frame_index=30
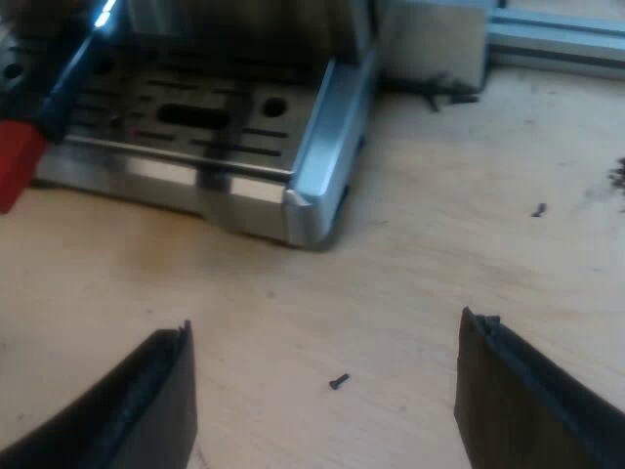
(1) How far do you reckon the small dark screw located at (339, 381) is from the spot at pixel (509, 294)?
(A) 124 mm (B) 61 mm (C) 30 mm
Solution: (A) 124 mm
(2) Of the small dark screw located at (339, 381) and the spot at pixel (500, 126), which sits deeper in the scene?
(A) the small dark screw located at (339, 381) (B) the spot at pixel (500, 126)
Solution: (B) the spot at pixel (500, 126)
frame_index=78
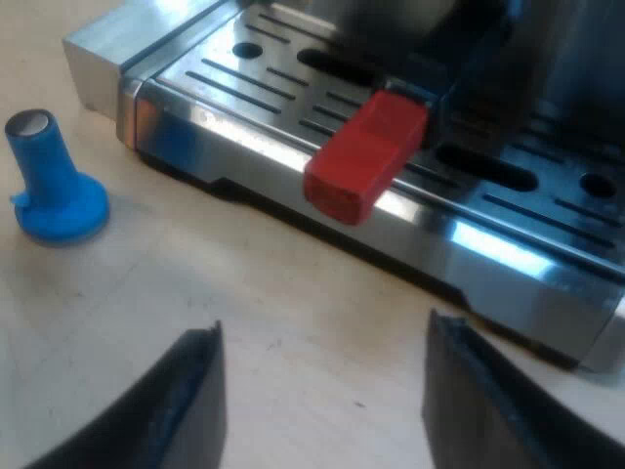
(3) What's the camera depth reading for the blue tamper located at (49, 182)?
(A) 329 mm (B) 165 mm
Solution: (A) 329 mm
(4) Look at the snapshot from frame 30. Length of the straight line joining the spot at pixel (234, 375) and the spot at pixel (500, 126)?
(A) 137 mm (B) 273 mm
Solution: (B) 273 mm
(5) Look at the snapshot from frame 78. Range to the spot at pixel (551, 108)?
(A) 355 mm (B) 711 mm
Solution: (A) 355 mm
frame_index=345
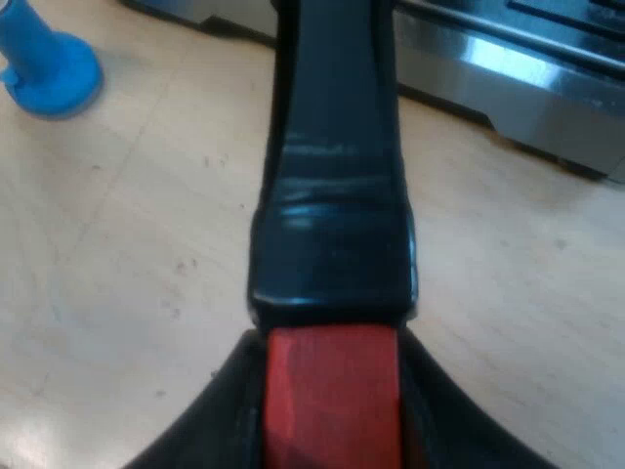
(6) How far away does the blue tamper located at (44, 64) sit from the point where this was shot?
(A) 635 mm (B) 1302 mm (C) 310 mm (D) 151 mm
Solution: (C) 310 mm
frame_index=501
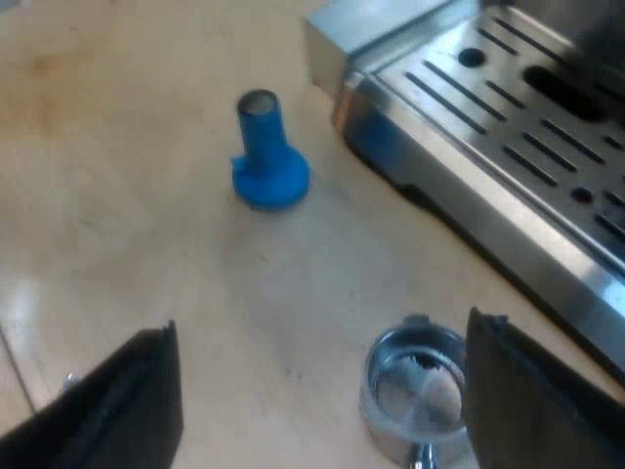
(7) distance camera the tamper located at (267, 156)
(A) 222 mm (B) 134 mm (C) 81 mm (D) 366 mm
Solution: (D) 366 mm
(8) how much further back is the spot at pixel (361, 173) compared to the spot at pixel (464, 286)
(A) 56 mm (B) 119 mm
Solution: (A) 56 mm
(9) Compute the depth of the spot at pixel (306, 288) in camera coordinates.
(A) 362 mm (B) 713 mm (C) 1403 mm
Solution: (A) 362 mm
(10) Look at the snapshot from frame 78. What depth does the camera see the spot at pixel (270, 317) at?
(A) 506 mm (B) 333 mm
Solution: (B) 333 mm
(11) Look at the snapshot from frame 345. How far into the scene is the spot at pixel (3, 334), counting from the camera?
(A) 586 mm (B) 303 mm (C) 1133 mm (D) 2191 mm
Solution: (B) 303 mm
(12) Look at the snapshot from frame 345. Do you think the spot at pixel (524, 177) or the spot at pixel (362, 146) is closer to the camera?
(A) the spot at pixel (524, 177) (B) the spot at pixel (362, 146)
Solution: (B) the spot at pixel (362, 146)
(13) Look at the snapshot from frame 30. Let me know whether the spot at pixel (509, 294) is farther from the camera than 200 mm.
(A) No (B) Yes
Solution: (B) Yes
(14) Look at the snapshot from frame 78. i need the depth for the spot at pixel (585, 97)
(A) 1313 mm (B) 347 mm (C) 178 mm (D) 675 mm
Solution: (B) 347 mm
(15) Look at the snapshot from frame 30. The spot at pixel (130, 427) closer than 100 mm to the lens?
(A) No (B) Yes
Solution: (B) Yes
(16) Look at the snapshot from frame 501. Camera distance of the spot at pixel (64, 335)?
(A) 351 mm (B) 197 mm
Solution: (A) 351 mm
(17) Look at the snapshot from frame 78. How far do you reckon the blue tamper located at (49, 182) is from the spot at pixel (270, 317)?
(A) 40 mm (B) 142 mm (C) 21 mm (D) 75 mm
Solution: (B) 142 mm
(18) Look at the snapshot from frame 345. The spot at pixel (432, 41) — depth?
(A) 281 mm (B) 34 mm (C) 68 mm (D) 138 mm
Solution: (A) 281 mm
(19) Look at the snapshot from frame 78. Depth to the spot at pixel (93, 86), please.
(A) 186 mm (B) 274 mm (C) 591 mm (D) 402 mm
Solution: (D) 402 mm
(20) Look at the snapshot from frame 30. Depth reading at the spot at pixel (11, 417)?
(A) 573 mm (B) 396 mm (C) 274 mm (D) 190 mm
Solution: (B) 396 mm
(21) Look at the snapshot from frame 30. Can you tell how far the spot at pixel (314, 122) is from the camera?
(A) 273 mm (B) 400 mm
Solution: (B) 400 mm
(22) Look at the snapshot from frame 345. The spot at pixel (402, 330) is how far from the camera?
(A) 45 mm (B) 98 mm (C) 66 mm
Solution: (B) 98 mm
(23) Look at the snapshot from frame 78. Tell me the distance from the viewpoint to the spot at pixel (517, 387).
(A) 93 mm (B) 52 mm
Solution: (A) 93 mm
